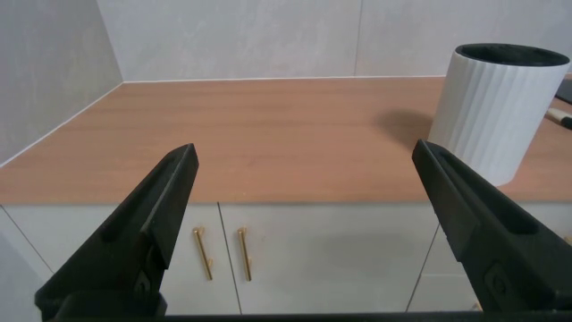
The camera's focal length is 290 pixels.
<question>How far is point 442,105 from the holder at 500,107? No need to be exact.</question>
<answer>Roughly 8 cm.</answer>
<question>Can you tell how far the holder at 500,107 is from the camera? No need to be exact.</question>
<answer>Roughly 41 cm.</answer>
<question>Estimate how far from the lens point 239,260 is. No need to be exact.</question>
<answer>Roughly 59 cm.</answer>
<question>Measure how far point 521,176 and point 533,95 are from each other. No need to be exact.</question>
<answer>Roughly 17 cm.</answer>
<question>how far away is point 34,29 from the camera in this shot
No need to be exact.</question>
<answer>Roughly 63 cm.</answer>
